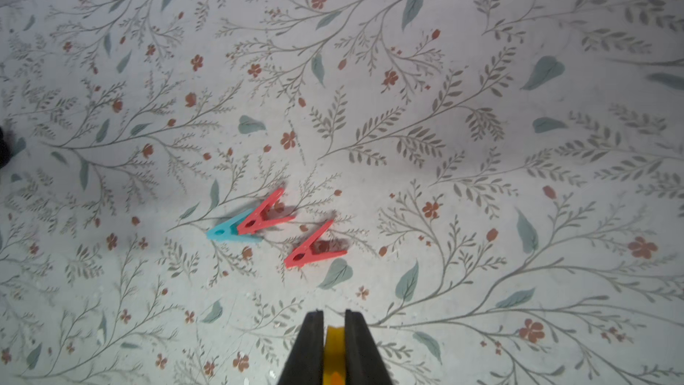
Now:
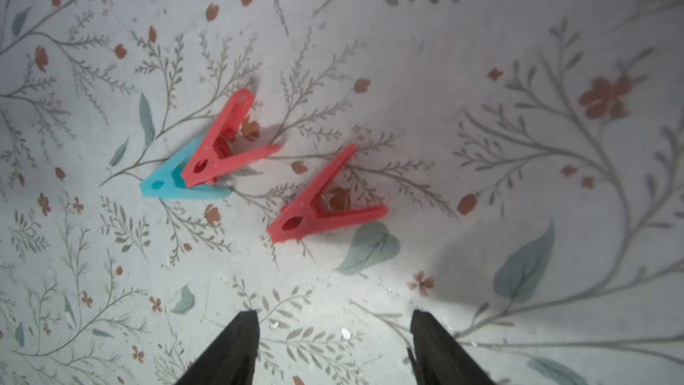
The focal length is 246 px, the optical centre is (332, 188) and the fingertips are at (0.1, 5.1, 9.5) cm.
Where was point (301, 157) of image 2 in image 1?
[305, 223]
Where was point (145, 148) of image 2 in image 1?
[209, 210]
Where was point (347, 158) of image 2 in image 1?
[329, 225]
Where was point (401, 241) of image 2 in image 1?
[353, 269]
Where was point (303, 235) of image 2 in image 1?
[303, 265]
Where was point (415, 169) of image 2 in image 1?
[360, 233]
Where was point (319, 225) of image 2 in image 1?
[313, 259]
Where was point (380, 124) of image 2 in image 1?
[345, 210]
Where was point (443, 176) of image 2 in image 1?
[372, 237]
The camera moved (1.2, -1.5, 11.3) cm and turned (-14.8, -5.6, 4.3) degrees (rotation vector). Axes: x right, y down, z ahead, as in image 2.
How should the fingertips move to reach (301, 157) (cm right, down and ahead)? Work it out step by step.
In image 1: (305, 223)
Lens distortion: small
Corrected for the turn = (305, 223) rotated by (14.8, 5.6, -4.3) degrees = (330, 160)
Shift in x = 330 - 301 = 29 px
Pixels from centre = 330 - 332 = -2 px
Depth = (focal length * move right - pixels from centre * move ahead) / shift = (246 * 1.2 - (-2) * 11.3) / 29 = (295.2 - (-22.6)) / 29 = 317.8 / 29 = 11.0 cm
Right of the camera = (x - centre x) * depth / focal length = (301 - 332) * 11.0 / 246 = -1.4 cm
Down from the camera = (y - centre y) * depth / focal length = (157 - 188) * 11.0 / 246 = -1.4 cm
From the fingertips = (right, down, depth) - fingertips = (-1.4, -1.4, 11.0) - (0.1, 5.1, 9.5) = (-1.5, -6.5, 1.5) cm
Between the fingers? no
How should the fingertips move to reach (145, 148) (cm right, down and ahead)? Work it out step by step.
In image 1: (209, 210)
Lens distortion: small
Corrected for the turn = (209, 210) rotated by (14.8, 5.6, -4.3) degrees = (237, 154)
Shift in x = 237 - 145 = 92 px
Pixels from centre = 237 - 332 = -95 px
Depth = (focal length * move right - pixels from centre * move ahead) / shift = (246 * 1.2 - (-95) * 11.3) / 92 = (295.2 - (-1073.5)) / 92 = 1368.7 / 92 = 14.9 cm
Right of the camera = (x - centre x) * depth / focal length = (145 - 332) * 14.9 / 246 = -11.3 cm
Down from the camera = (y - centre y) * depth / focal length = (148 - 188) * 14.9 / 246 = -2.4 cm
From the fingertips = (right, down, depth) - fingertips = (-11.3, -2.4, 14.9) - (0.1, 5.1, 9.5) = (-11.4, -7.5, 5.4) cm
Between the fingers? no
